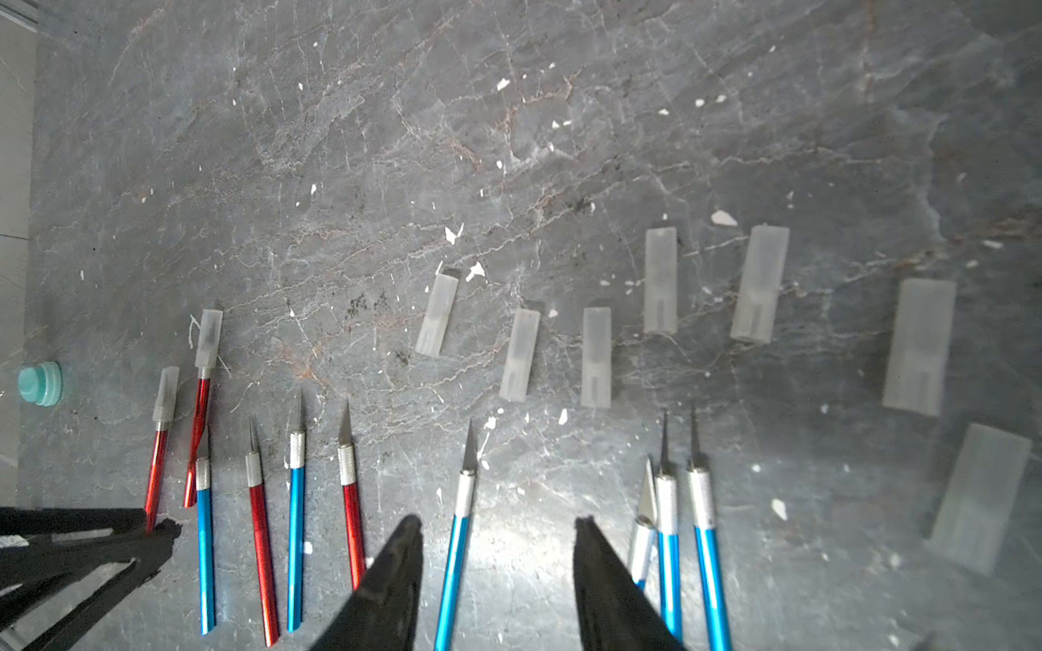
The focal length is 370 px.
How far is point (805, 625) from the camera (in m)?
0.13
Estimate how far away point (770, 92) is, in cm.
14.2
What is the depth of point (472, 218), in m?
0.19
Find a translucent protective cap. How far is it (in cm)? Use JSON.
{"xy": [443, 292], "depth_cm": 19.0}
